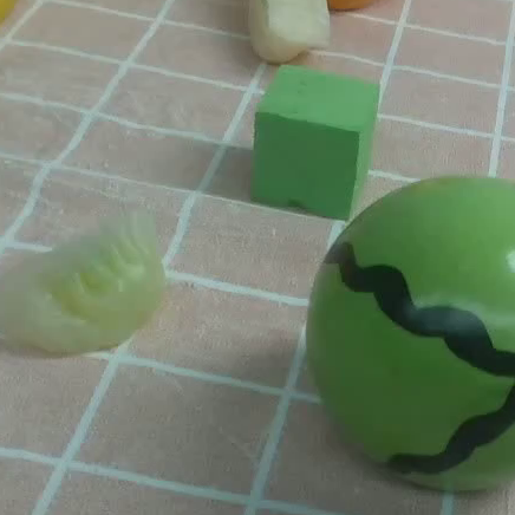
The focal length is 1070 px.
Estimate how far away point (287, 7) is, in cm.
43.0
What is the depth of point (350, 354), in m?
0.244
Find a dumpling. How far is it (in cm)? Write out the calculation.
Pixel: (79, 288)
Opposite edges: (47, 250), (95, 352)
Size in pixels = √((95 − 47)² + (352 − 250)²) = 113 px
True size ≈ 3.1 cm
Distance = focal length × true size / size in pixels = 1070 × 3.1 / 113 = 29.4 cm
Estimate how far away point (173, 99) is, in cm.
40.5
